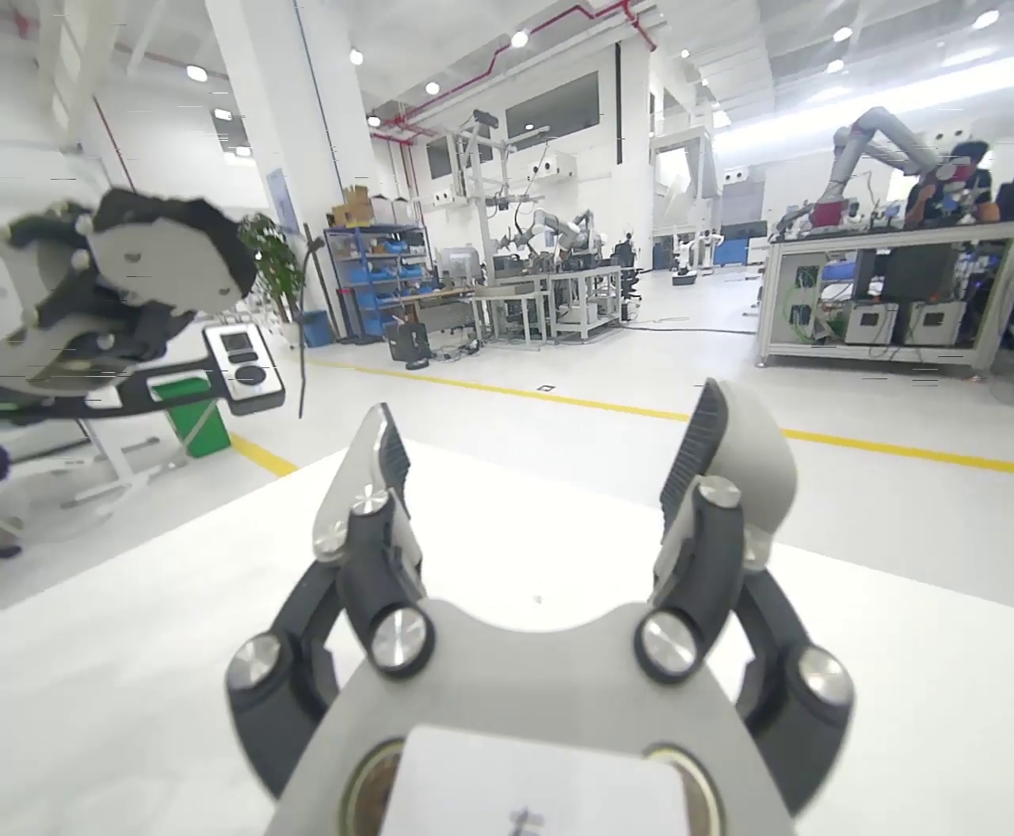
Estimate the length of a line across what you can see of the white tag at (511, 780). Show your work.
Real size ≈ 3.4 cm
Opposite edges: (395, 780), (680, 780)
Size in the image = 680 − 395 = 285 px
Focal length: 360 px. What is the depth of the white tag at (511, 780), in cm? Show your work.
Depth = focal length × real size ÷ size in the image = 360 × 3.4 ÷ 285 = 4.3 cm
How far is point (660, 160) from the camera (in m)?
5.77
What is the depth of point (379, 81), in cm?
548.7
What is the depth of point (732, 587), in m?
0.07
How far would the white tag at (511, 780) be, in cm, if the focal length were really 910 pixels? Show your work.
Depth = focal length × real size ÷ size in the image = 910 × 3.4 ÷ 285 = 10.9 cm
